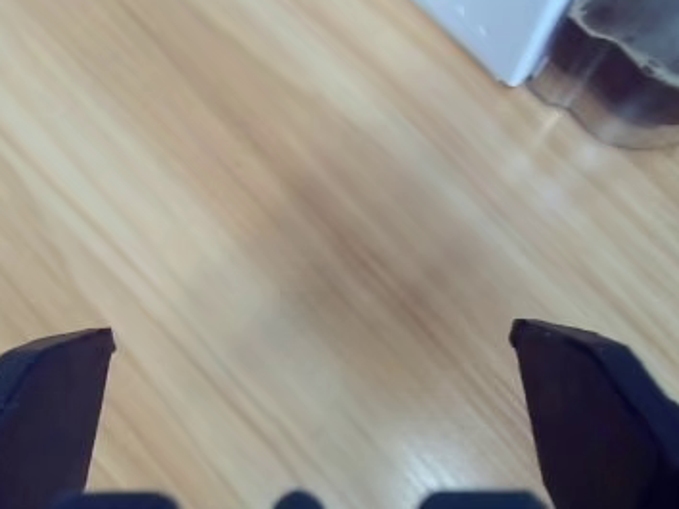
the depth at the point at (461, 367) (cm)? I'd say 24 cm.
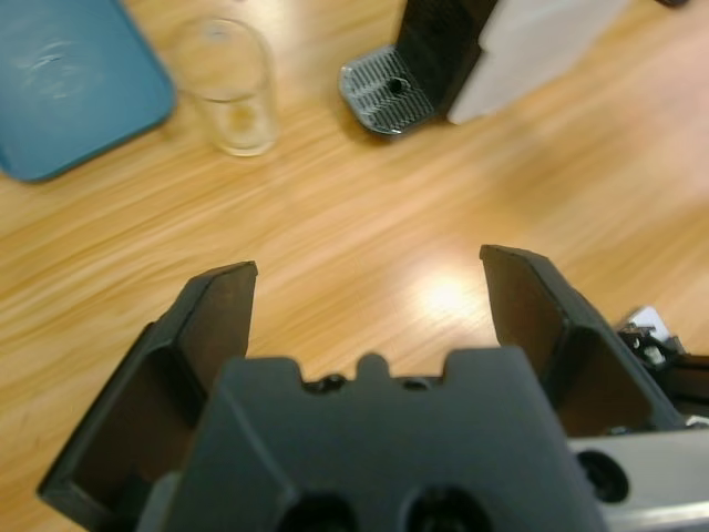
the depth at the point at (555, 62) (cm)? I'd say 33 cm.
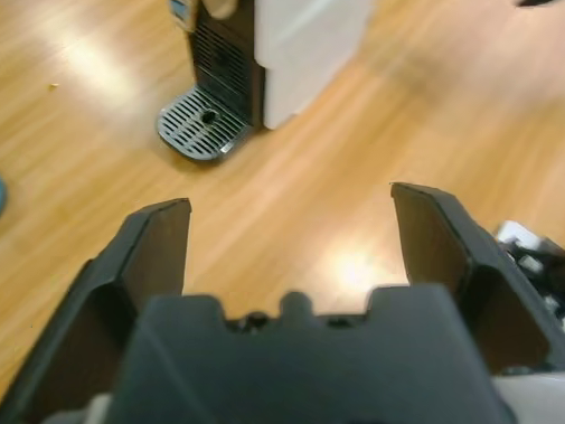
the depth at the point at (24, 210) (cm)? I'd say 33 cm.
